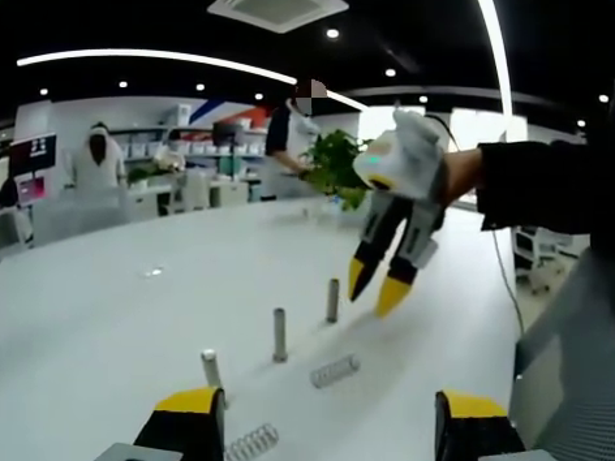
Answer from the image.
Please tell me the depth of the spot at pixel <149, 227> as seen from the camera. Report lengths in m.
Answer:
About 0.884 m.
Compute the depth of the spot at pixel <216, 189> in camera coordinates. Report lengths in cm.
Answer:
292.7 cm.
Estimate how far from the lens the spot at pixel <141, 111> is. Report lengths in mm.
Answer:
Roughly 3886 mm from the viewpoint.
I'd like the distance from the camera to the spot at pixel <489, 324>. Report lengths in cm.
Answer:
It's roughly 31.6 cm from the lens.
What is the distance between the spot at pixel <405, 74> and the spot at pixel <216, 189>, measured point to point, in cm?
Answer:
approx 368.4 cm
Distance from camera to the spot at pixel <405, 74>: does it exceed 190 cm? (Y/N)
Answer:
Y
